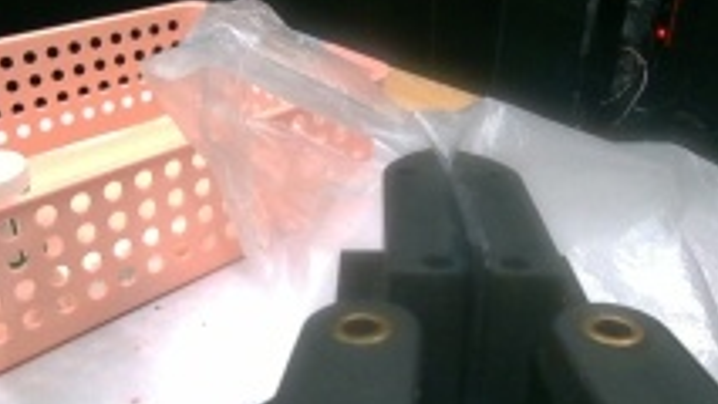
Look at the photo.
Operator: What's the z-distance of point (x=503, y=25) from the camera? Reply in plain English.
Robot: That's 1.44 metres.
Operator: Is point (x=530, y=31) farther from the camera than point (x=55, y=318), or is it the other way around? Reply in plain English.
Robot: The more distant is point (x=530, y=31).
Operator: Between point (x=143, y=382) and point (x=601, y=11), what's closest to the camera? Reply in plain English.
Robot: The closer one is point (x=143, y=382).
